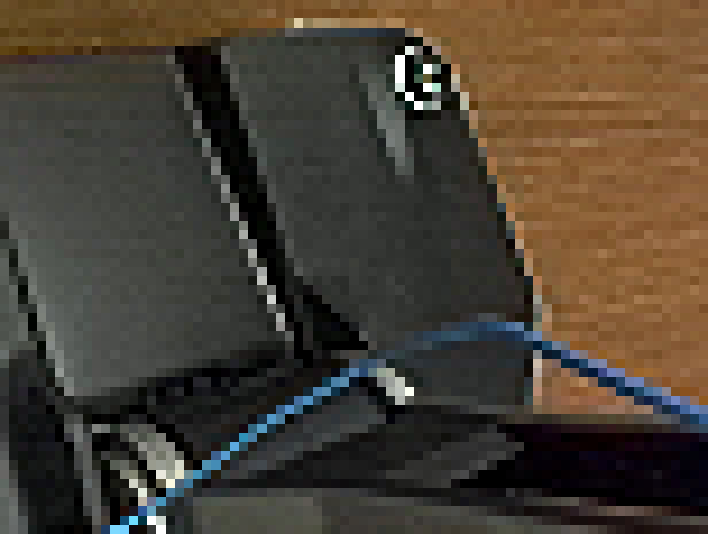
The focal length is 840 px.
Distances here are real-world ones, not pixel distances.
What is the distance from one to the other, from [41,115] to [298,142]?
0.18m

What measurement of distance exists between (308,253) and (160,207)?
108 mm

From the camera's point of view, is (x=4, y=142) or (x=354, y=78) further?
(x=354, y=78)

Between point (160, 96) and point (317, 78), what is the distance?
120 millimetres

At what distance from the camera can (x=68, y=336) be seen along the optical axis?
49.8 cm

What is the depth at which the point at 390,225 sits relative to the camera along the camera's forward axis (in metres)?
0.64

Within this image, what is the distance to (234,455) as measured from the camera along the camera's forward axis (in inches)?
15.97

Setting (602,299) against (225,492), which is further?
(602,299)

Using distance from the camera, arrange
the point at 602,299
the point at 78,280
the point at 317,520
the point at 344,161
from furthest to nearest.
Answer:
the point at 602,299 > the point at 344,161 > the point at 78,280 > the point at 317,520

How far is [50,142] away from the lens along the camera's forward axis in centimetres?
53.9

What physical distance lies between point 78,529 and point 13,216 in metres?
0.20

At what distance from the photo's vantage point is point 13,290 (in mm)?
455

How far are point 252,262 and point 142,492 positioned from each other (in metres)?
0.23

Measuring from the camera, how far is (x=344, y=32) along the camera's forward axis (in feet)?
2.18

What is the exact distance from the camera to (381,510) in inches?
12.75

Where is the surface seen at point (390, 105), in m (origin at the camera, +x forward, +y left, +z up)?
(0.676, -0.027, 0.128)

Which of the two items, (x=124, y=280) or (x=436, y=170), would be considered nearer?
(x=124, y=280)

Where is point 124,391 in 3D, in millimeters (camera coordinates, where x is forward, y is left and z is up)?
(509, 143, -78)

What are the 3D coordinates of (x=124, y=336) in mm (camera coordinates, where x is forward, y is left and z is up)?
(520, 146, -45)

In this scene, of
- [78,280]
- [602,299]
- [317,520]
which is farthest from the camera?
[602,299]

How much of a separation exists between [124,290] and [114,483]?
15.5 centimetres

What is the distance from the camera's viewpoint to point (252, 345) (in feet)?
1.89

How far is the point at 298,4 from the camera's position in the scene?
2.565 ft
